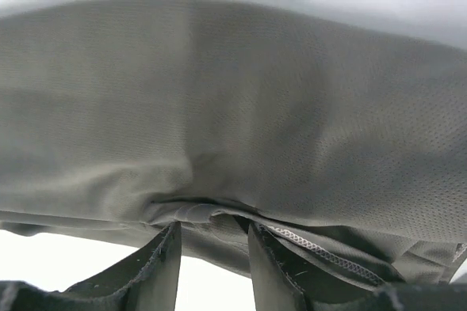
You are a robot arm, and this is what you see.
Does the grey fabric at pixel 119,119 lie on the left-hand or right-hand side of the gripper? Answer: Left
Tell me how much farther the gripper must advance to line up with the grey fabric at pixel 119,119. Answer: Approx. 0.04 m
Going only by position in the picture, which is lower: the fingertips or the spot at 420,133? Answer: The fingertips
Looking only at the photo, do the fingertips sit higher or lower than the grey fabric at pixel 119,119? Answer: Lower
